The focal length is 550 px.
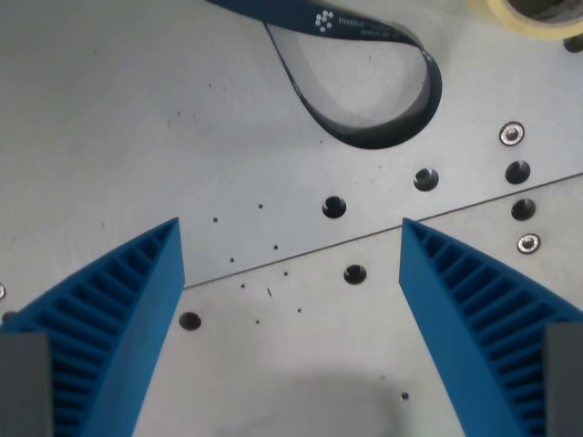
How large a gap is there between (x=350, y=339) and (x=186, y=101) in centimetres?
23.6

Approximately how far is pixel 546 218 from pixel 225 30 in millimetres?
274

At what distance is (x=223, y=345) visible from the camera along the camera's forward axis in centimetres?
46.8

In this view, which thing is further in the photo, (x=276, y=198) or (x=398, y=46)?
(x=276, y=198)

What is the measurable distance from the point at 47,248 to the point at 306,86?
23.1cm

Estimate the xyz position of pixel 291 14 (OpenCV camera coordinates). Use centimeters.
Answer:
(-0.2, -13.0, 34.3)

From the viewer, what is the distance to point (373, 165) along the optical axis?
1.319ft

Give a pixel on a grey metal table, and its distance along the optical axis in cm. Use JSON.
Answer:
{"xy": [109, 109], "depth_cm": 38.0}

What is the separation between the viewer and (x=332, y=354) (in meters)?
0.474

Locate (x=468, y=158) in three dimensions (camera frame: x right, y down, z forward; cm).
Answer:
(12.6, -4.8, 40.2)

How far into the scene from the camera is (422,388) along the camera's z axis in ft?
1.614

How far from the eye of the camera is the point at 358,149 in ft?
1.301

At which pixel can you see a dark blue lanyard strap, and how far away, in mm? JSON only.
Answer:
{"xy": [409, 124], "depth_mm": 386}

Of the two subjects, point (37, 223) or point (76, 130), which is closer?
point (76, 130)

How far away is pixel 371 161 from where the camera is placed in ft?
1.315

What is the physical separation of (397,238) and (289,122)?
125mm

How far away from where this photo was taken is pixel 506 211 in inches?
16.56

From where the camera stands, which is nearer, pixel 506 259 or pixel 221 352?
pixel 506 259

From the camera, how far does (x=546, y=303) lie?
10.4 cm
